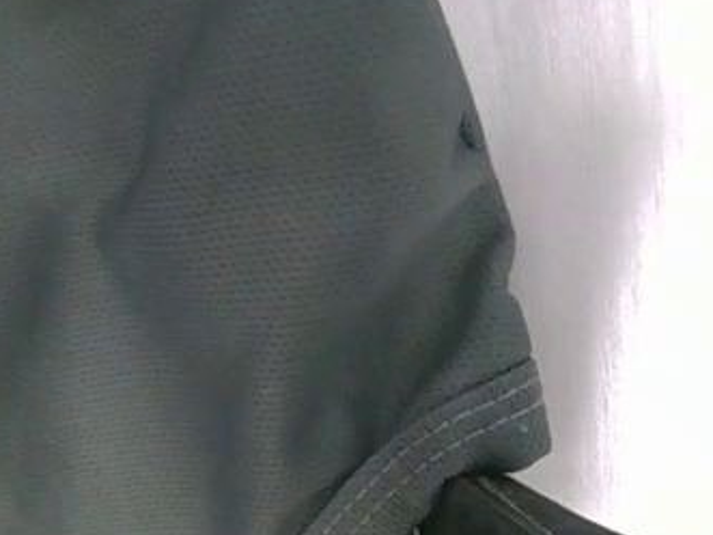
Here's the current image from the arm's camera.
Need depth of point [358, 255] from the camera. 140 millimetres
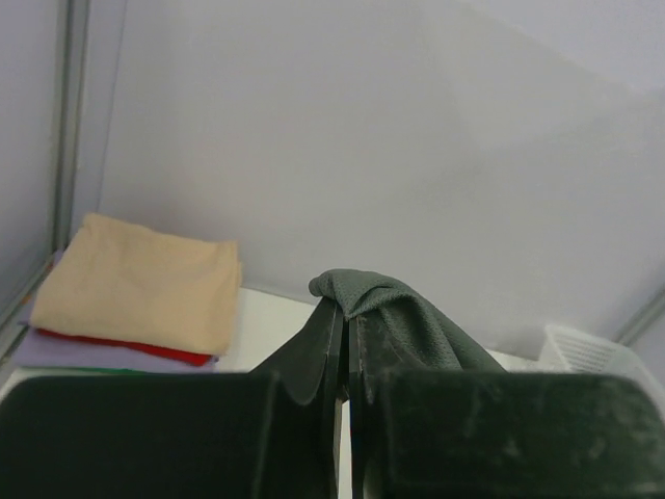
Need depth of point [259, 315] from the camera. 810 millimetres
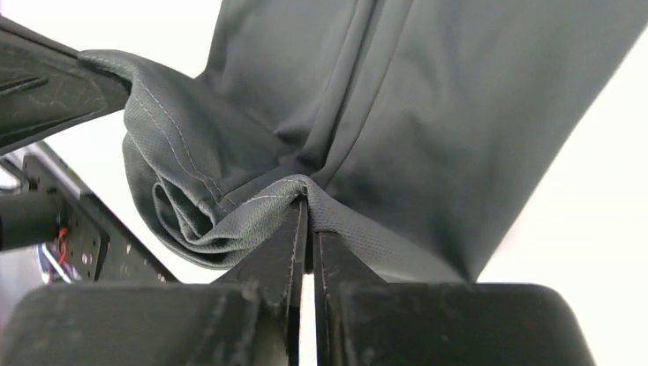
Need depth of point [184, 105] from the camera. 172 millimetres
